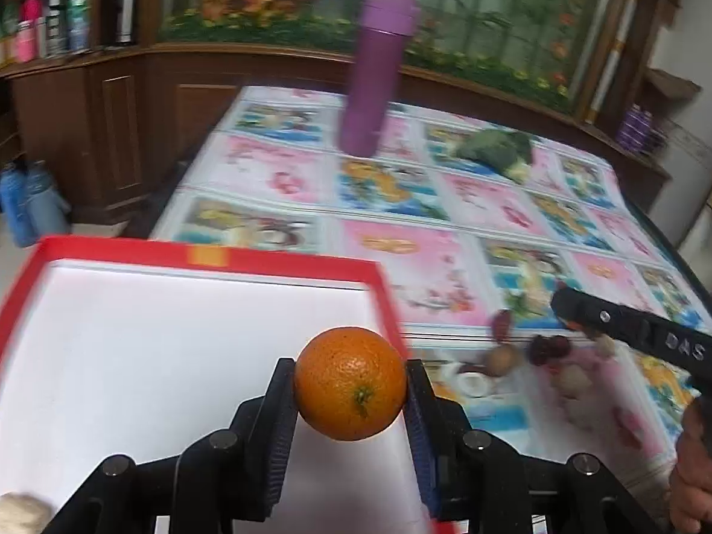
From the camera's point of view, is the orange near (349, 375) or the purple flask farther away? the purple flask
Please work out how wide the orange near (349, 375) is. 3.2 cm
